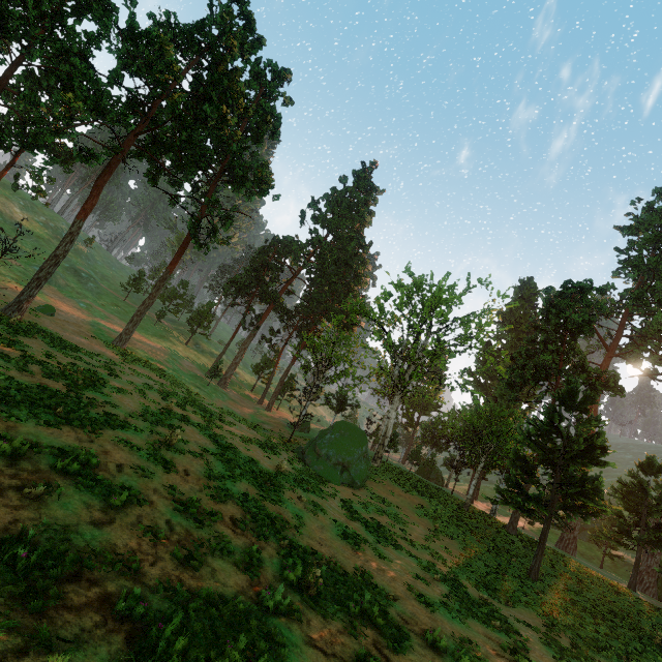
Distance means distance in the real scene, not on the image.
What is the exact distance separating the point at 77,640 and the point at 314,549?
32.4 ft

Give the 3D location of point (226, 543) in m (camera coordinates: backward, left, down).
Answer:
(-10.19, 3.23, 6.54)

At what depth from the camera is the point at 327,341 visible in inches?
1817

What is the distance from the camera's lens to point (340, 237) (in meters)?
50.1

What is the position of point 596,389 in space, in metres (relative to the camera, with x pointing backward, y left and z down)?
(-26.72, -21.42, 4.72)

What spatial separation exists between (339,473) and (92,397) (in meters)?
19.4

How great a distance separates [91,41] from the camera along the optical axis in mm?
26484

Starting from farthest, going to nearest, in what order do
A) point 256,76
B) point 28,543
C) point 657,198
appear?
point 657,198, point 256,76, point 28,543

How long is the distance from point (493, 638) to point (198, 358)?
165ft

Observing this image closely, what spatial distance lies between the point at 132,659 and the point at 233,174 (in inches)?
1447

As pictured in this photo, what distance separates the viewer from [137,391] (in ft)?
70.1

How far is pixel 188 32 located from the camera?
1168 inches

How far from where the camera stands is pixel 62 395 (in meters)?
14.1

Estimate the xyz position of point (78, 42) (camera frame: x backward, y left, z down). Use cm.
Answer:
(-2578, 1970, -2244)

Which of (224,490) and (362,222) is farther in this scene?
(362,222)

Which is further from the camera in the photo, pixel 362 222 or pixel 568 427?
pixel 362 222

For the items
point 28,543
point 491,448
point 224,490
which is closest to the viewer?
point 28,543

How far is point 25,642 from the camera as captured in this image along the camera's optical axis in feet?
14.3

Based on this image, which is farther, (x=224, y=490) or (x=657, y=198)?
(x=657, y=198)

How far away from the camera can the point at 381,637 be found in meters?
9.59

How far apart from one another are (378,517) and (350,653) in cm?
1585

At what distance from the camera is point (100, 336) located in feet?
111

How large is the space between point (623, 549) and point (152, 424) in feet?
207
